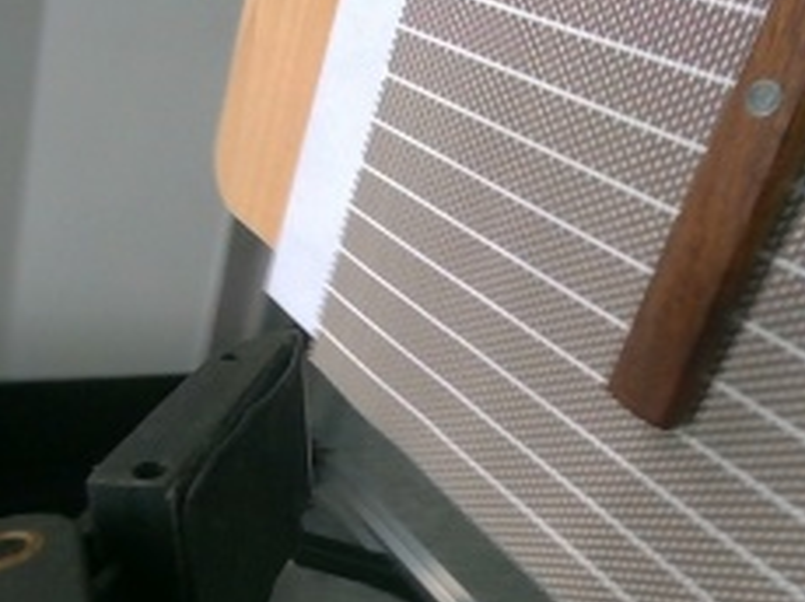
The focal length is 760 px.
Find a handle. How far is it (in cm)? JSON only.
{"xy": [740, 180], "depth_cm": 12.8}
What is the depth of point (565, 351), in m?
0.169
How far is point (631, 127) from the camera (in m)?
0.155
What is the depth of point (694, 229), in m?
0.134
